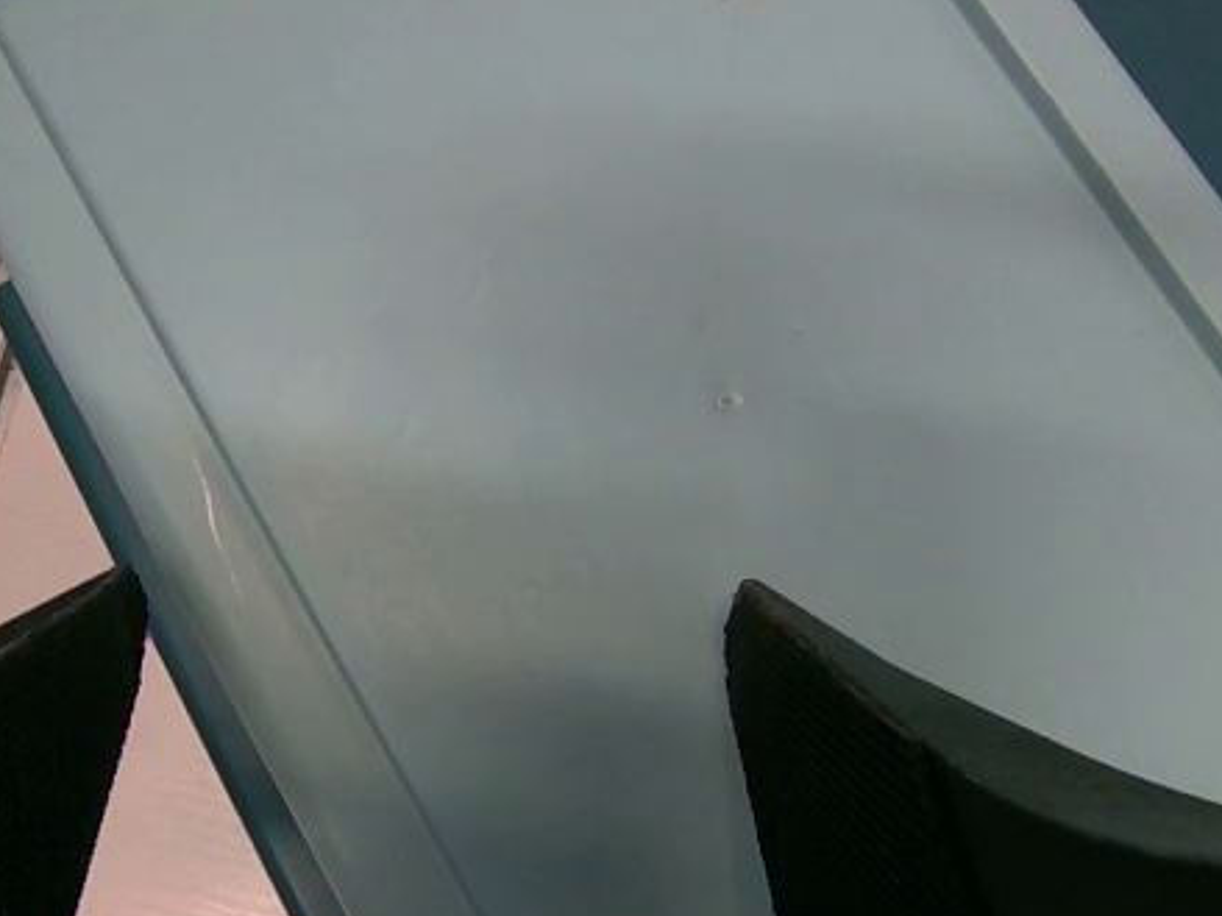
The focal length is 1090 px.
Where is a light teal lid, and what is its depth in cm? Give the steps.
Position in the image: (644, 263)
Edges: (176, 659), (1171, 134)
Apparent span = √((1171 - 176)² + (659 - 134)²) = 1125 px
Real span ≈ 16.6 cm
Depth = focal length × real span / apparent span = 1090 × 16.6 / 1125 = 16.1 cm
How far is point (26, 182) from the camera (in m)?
0.162
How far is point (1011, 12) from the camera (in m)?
0.168
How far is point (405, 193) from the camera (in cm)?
16.3
